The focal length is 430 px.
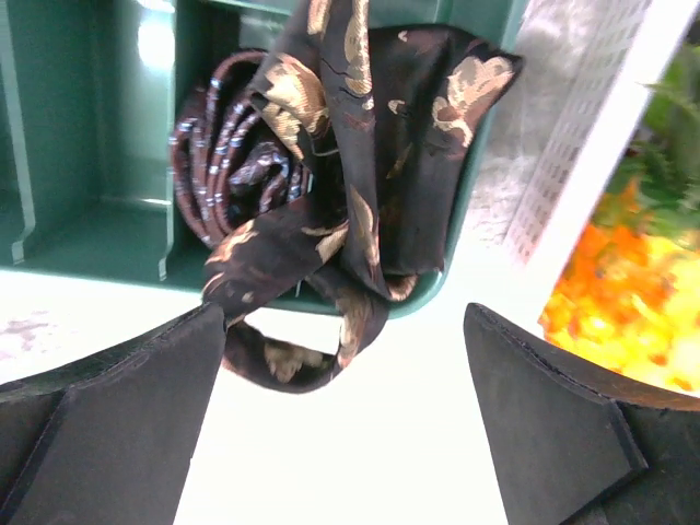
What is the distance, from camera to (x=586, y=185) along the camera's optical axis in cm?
15.5

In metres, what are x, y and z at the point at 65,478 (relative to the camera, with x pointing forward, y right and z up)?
(0.071, -0.049, -0.036)

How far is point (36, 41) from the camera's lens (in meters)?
0.173

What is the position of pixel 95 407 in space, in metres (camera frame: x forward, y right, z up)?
(0.078, -0.048, -0.027)

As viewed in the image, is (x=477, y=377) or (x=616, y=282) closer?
(x=477, y=377)

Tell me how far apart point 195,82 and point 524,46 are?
0.172m

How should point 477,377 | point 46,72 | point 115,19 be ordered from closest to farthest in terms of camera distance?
point 477,377
point 46,72
point 115,19

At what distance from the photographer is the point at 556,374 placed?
85mm

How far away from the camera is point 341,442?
1.125ft

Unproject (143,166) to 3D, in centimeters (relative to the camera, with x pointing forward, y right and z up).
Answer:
(24.0, -12.1, 5.2)

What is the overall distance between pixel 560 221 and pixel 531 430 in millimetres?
95

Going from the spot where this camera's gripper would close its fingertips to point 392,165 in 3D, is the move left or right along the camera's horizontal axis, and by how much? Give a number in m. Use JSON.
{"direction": "right", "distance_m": 0.019}

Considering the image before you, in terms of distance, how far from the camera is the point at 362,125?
136 millimetres

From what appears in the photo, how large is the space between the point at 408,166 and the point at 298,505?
0.332m

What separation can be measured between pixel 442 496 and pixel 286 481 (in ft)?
0.456

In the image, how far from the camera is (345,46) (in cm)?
12.9

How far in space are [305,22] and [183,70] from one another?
56mm

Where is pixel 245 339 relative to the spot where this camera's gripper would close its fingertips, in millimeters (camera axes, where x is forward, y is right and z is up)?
(30, -42, -15)

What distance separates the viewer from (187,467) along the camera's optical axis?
4.69 inches

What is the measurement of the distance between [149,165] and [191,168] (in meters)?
0.079

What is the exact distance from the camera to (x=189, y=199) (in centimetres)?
18.6

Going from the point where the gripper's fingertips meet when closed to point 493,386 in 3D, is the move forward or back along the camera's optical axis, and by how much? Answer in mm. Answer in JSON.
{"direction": "back", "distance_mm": 31}

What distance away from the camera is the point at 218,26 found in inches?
8.21

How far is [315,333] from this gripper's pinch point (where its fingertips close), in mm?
154

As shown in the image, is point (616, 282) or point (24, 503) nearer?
point (24, 503)

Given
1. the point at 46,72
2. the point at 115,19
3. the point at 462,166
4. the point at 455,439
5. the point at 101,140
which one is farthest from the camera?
the point at 455,439
